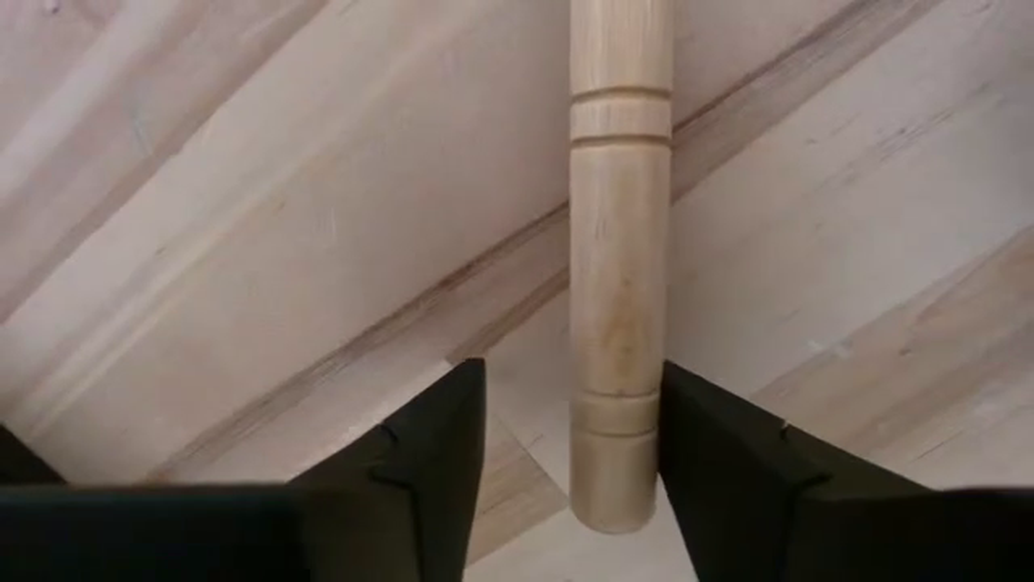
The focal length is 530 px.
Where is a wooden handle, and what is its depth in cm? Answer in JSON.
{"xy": [622, 41], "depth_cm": 8.1}
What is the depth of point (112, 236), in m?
0.11
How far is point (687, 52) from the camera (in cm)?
9.5
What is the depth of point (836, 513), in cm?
5.0
